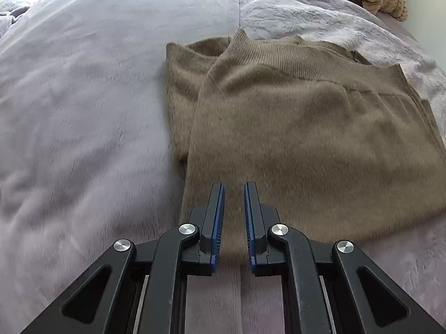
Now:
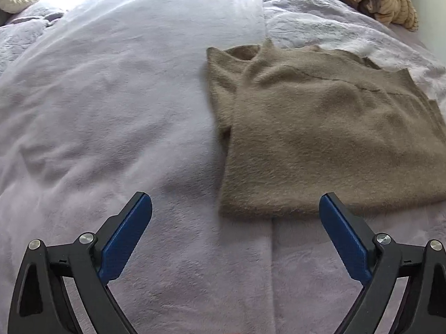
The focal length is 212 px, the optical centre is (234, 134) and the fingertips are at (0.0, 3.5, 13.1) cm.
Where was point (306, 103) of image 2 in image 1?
[285, 113]
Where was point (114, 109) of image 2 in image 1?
[60, 129]
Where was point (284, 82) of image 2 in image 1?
[258, 85]
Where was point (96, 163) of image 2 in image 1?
[44, 198]
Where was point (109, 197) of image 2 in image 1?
[62, 239]
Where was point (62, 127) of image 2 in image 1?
[12, 152]
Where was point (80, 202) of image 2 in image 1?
[34, 245]
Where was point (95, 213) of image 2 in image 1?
[50, 258]
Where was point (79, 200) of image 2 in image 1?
[34, 241]
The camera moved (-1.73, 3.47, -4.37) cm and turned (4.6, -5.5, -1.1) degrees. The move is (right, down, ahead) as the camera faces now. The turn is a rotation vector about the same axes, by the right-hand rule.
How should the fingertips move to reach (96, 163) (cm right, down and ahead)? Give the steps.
In image 1: (44, 198)
Lens distortion: too large to triangulate
Depth: about 17.7 cm
Right of the camera: about -13.7 cm
Down from the camera: about 2.8 cm
Offset = (right, down, depth) - fingertips = (-13.7, 2.8, 17.7) - (0.0, 3.5, 13.1) = (-13.7, -0.7, 4.6) cm
If I closed now, would that point be between the fingertips? no
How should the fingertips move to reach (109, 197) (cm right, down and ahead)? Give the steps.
In image 1: (62, 239)
Lens distortion: too large to triangulate
Depth: about 16.0 cm
Right of the camera: about -11.2 cm
Down from the camera: about 5.6 cm
Offset = (right, down, depth) - fingertips = (-11.2, 5.6, 16.0) - (0.0, 3.5, 13.1) = (-11.2, 2.1, 2.9) cm
If I closed now, would that point be between the fingertips? no
